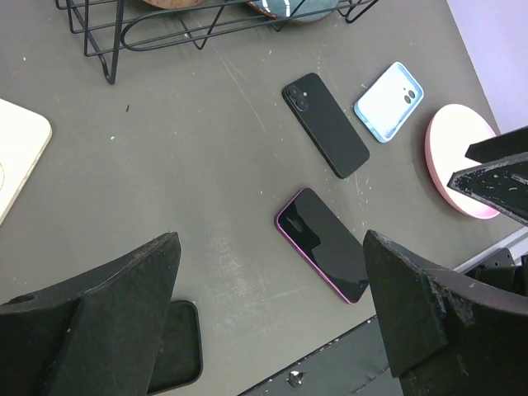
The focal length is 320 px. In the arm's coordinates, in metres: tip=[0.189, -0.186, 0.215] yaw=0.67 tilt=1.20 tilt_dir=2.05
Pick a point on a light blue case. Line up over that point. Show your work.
Light blue case: pixel (384, 107)
Spot straight below the gripper: (184, 269)
Gap right in the image ~ 0.288 m
Gap up in the image ~ 0.258 m
Image right, in the arm's axes = (cos(yaw), sin(yaw)) = (cos(0.67), sin(0.67)) = (0.784, 0.621)
Image up, in the arm's axes = (-sin(yaw), cos(yaw)) = (-0.621, 0.784)
Move = gap right * image right + gap up * image up = 0.288 * (0.784, 0.621) + 0.258 * (-0.621, 0.784) = (0.066, 0.381) m
Target = tip + move = (0.189, -0.186) + (0.066, 0.381) = (0.255, 0.195) m
Distance to move = sqrt(0.066**2 + 0.381**2) = 0.387 m
Lined up to begin with (within 0.02 m)? 0.387 >= 0.02, so no
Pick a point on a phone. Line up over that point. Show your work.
Phone: pixel (308, 98)
Spot straight below the gripper: (184, 269)
Gap right in the image ~ 0.146 m
Gap up in the image ~ 0.231 m
Image right, in the arm's axes = (cos(yaw), sin(yaw)) = (cos(0.67), sin(0.67)) = (0.784, 0.621)
Image up, in the arm's axes = (-sin(yaw), cos(yaw)) = (-0.621, 0.784)
Move = gap right * image right + gap up * image up = 0.146 * (0.784, 0.621) + 0.231 * (-0.621, 0.784) = (-0.029, 0.272) m
Target = tip + move = (0.189, -0.186) + (-0.029, 0.272) = (0.160, 0.086) m
Distance to move = sqrt((-0.029)**2 + 0.272**2) = 0.274 m
Lined up to begin with (within 0.02 m)? 0.274 >= 0.02, so no
